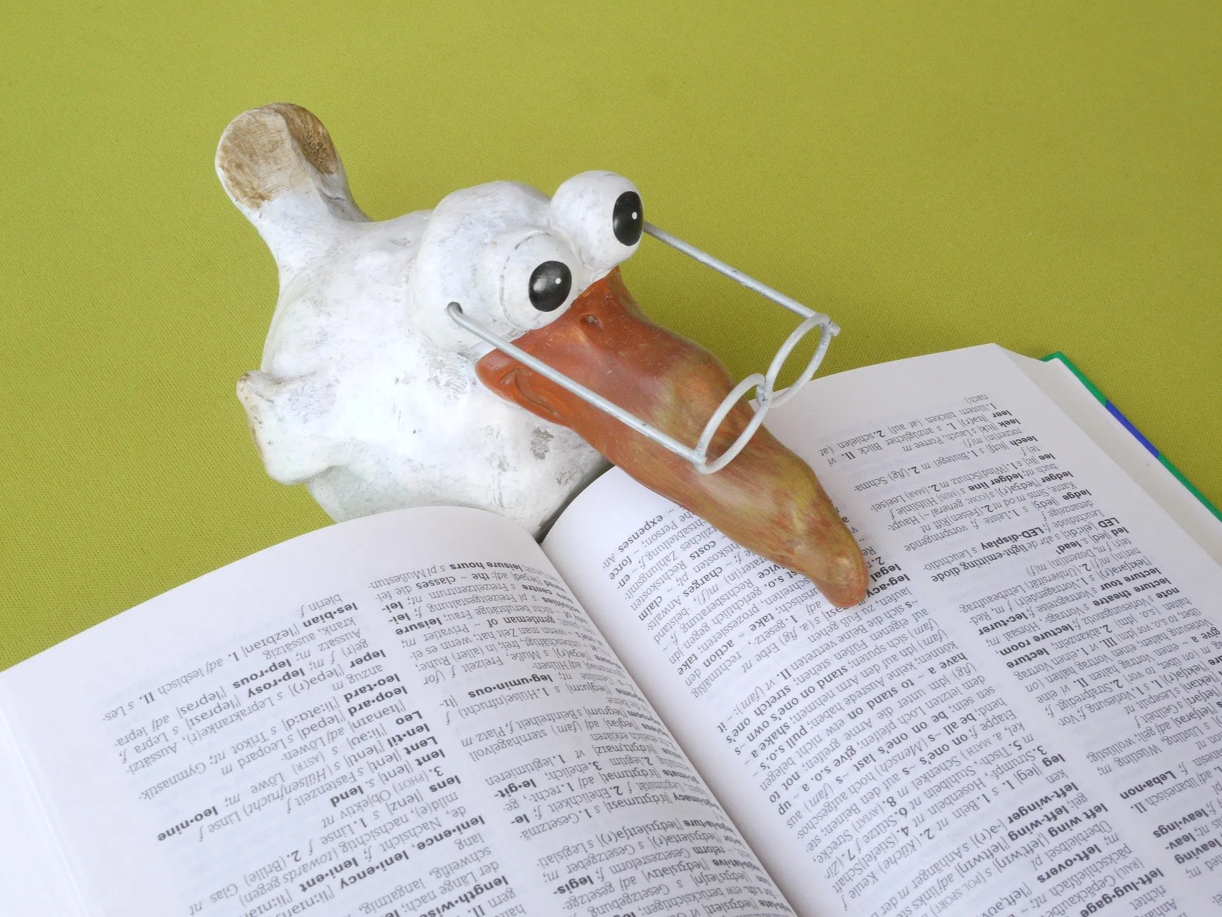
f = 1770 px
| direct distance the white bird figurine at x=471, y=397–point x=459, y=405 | 0.3 centimeters |
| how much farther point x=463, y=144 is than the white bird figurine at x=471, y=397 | 17.7 centimeters |
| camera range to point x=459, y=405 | 40.4 centimeters |
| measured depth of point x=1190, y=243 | 56.4 centimeters |
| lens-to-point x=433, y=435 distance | 40.6 centimeters |
